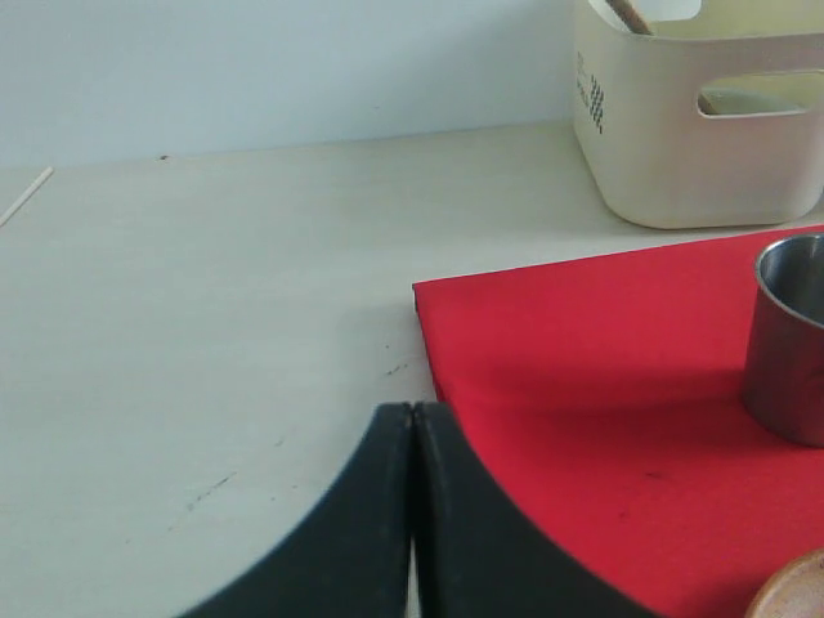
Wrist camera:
end effector advance needed to reach the steel cup (inches) = 5.7
L/R of the steel cup w.r.t. gripper = right
measured fingertip distance to the red cloth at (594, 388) (inches) = 9.5
